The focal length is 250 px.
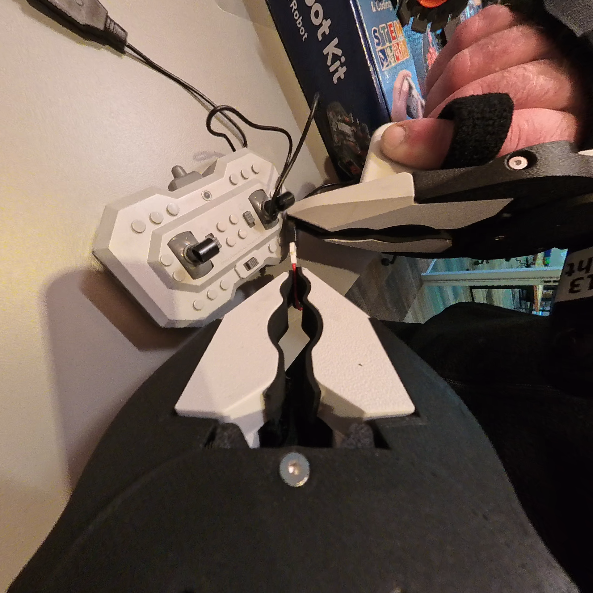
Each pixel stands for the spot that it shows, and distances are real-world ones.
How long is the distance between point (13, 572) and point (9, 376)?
0.269 ft

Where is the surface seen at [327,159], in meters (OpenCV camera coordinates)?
(0.028, -0.123, 0.223)

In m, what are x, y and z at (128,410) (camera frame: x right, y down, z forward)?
(-0.043, 0.029, 0.064)

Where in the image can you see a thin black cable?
[180,83]

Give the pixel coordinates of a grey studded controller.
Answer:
[192, 243]

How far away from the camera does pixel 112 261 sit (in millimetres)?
97

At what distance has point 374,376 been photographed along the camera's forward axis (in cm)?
7.2

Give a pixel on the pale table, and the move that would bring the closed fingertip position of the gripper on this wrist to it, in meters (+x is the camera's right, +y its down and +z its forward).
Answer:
(65, 128), offset (-0.103, -0.059, -0.042)

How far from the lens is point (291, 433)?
0.673ft

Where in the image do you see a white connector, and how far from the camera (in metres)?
(292, 256), 0.144 metres

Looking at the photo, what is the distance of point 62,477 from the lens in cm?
11.3

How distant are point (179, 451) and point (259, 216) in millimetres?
111

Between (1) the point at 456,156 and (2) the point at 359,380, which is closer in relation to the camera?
(2) the point at 359,380

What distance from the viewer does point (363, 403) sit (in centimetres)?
6.5

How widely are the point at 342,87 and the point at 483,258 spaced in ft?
0.516

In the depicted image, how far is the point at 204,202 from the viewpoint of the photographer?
119mm

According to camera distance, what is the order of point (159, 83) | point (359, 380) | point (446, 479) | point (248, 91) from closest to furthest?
point (446, 479), point (359, 380), point (159, 83), point (248, 91)

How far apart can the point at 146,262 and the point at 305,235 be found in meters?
0.131

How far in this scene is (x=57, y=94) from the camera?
108mm

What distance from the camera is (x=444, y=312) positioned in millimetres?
343

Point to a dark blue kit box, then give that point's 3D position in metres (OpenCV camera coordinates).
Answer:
(337, 65), at (0.029, -0.162, 0.174)

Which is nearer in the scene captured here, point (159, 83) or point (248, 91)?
point (159, 83)
